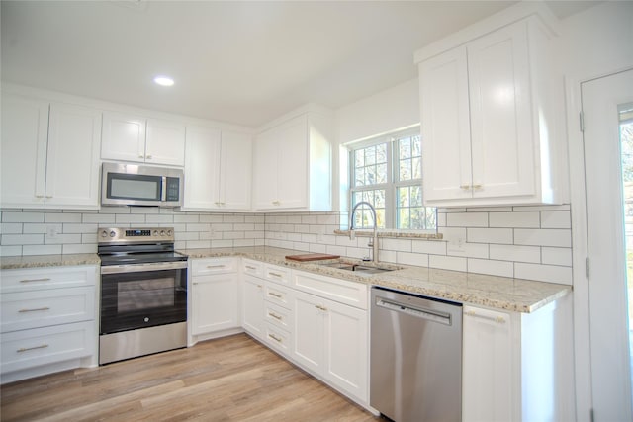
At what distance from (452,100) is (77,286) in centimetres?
315

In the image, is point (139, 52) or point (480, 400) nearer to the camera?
point (480, 400)

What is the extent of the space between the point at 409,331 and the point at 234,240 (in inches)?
112

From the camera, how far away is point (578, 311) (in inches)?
68.1

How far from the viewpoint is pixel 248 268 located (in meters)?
3.31

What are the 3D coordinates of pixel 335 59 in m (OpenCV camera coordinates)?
(0.14, -1.06, 2.26)

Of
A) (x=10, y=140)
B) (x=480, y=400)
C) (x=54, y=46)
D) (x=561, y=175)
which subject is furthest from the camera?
(x=10, y=140)

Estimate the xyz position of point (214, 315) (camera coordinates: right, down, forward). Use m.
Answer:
(-1.04, 1.07, 3.27)

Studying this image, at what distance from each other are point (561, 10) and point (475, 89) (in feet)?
1.91

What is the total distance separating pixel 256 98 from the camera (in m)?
2.96

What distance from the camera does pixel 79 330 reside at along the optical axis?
2.64 meters

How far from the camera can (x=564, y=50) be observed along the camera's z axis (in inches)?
71.7

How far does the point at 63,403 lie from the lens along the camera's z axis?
85.3 inches

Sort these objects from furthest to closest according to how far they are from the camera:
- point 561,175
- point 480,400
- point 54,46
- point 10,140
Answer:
point 10,140, point 54,46, point 561,175, point 480,400

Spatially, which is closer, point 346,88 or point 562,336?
point 562,336

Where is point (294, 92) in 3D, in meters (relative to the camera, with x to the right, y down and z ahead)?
(-0.20, -1.04, 2.83)

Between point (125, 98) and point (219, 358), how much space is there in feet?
8.31

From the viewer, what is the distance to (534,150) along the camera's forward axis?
163 cm

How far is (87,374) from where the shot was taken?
2.57 m

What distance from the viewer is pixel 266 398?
2.23m

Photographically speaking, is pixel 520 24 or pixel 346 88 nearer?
pixel 520 24

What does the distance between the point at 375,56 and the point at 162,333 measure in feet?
9.71

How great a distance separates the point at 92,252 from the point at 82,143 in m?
1.07
